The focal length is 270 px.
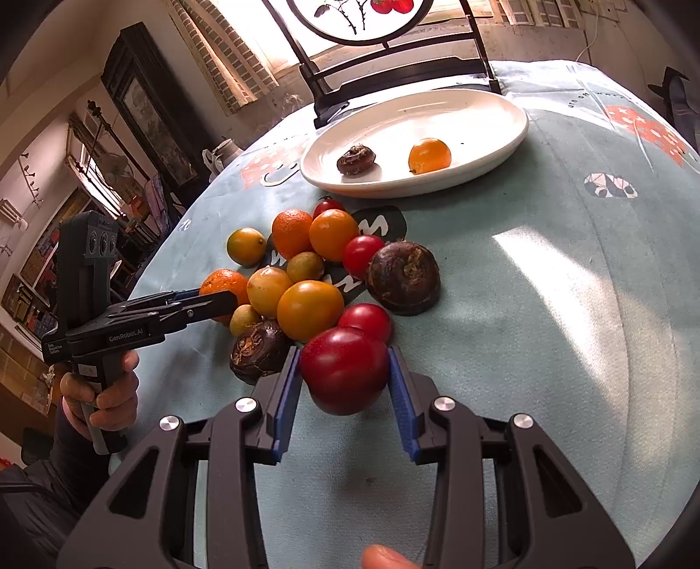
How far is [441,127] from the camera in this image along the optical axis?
0.27m

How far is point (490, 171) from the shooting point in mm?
189

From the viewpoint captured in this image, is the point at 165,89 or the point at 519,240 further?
the point at 165,89

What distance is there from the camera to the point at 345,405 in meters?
0.10

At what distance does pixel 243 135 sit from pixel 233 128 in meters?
0.08

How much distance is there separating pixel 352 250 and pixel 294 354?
0.09m

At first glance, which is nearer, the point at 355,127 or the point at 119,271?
the point at 355,127

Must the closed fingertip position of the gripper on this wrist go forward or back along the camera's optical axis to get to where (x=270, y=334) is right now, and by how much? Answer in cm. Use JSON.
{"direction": "forward", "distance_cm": 3.3}

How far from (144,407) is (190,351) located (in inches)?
3.78

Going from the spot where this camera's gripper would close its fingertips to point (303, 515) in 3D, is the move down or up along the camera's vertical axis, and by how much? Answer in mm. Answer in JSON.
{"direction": "down", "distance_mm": 82}

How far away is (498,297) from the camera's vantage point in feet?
0.42

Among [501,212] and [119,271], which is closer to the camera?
[501,212]

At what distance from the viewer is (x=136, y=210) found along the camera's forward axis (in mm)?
2099

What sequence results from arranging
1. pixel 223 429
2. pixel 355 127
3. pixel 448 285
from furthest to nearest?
1. pixel 355 127
2. pixel 448 285
3. pixel 223 429

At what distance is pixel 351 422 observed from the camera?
0.13 meters

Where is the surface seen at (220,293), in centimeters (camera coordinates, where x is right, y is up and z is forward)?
(-9.6, -0.6, 18.9)

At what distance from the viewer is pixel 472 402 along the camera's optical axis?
0.347ft

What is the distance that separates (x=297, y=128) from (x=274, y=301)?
0.52 metres

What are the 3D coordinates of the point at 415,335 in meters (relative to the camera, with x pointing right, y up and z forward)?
(0.038, -0.027, 0.142)

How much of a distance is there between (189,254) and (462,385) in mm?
398

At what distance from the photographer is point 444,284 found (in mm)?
151

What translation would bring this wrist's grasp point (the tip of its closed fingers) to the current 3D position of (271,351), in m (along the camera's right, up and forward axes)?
(-0.047, -0.004, 0.027)

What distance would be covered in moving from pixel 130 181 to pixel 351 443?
8.784 feet

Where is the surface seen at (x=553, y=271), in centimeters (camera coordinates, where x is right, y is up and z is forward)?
(11.6, 0.8, 11.8)

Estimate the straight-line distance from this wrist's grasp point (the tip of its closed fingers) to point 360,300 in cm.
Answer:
5.4

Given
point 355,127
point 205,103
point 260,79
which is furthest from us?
point 205,103

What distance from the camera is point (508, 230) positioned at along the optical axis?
0.15 m
